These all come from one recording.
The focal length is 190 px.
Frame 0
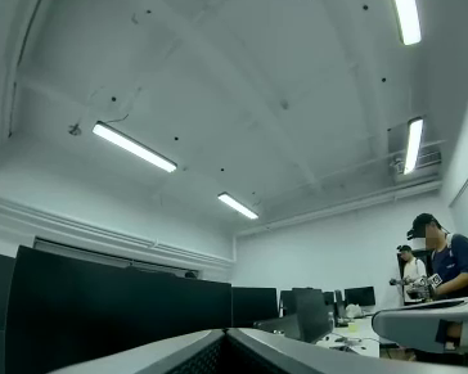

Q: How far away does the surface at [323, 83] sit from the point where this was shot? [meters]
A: 2.40 m.
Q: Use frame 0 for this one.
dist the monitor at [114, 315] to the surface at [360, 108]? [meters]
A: 3.52 m.
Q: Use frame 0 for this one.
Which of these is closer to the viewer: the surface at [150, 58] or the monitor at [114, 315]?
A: The monitor at [114, 315].
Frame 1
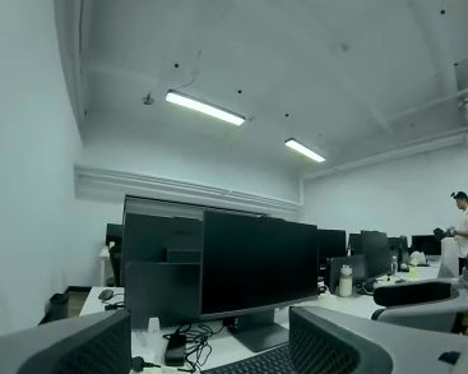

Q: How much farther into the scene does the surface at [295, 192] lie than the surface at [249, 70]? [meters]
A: 2.61 m.
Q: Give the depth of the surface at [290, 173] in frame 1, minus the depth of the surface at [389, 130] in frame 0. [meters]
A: 2.39 m.
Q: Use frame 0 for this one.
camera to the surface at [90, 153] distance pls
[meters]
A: 2.94 m.
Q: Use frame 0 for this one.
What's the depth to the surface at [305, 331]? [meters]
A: 0.77 m.
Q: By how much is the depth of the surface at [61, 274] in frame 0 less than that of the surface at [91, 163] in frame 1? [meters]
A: 2.59 m.
